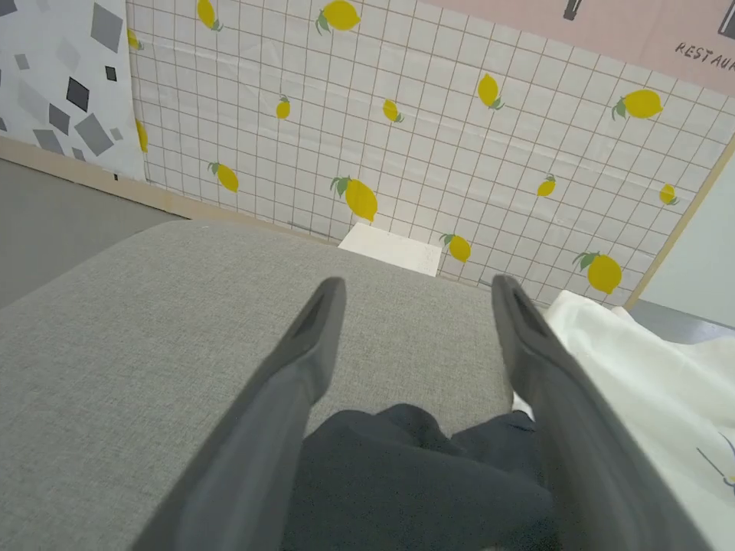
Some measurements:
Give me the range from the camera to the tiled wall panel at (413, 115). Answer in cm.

77.1 cm.

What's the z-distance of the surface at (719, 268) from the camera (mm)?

913 mm.

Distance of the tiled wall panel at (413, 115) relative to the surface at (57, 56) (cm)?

87.0 cm.

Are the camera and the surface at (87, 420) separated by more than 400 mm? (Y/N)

N.

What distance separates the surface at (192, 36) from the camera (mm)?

808 mm.

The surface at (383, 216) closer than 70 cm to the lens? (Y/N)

N.

